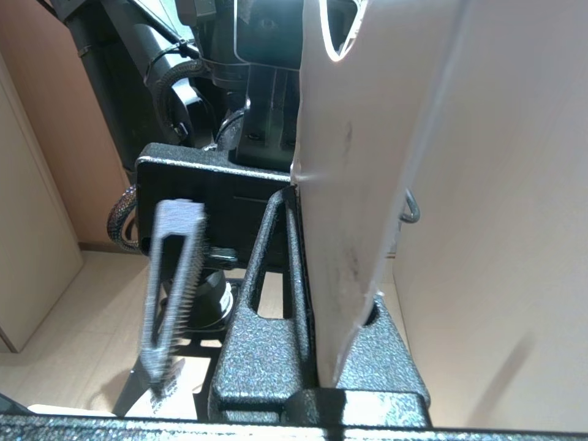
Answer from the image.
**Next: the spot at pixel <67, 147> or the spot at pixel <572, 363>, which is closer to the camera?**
the spot at pixel <572, 363>

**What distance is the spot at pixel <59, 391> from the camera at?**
1.079 m

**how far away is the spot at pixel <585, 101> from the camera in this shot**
0.448 m

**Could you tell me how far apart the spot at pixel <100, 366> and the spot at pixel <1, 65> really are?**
0.957 m

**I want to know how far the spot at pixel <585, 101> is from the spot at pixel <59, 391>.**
1.325 m

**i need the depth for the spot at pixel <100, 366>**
1.145 m

